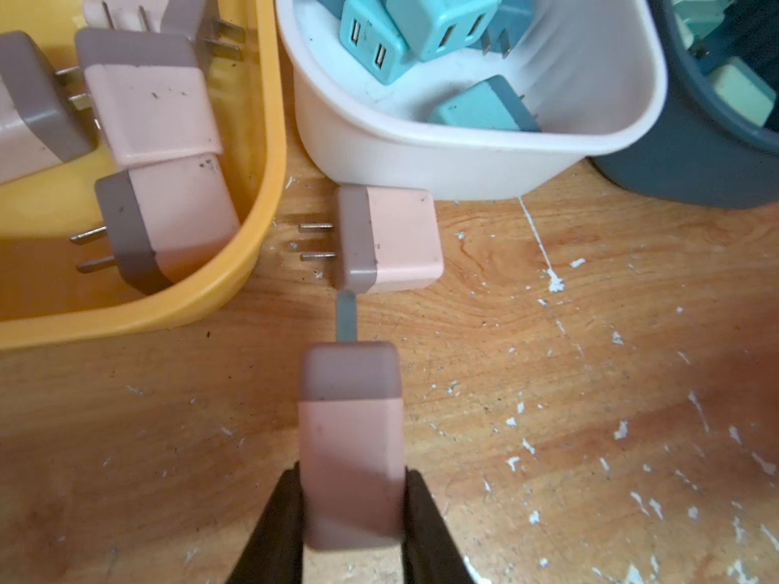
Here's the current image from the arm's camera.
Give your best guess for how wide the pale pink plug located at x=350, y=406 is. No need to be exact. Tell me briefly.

Probably around 1 in.

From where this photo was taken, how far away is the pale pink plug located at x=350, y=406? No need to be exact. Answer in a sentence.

I'd estimate 3 in.

